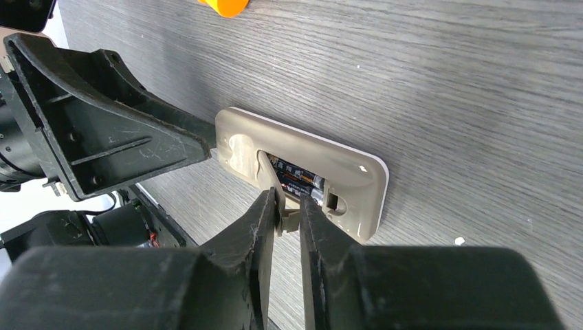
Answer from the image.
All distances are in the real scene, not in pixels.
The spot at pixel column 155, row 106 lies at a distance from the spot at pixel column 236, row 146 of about 8.4 cm.
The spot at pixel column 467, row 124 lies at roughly 12.1 cm from the camera.
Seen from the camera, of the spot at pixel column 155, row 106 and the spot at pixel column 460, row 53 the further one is the spot at pixel column 155, row 106.
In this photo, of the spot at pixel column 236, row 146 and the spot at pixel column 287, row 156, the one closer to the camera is the spot at pixel column 287, row 156.
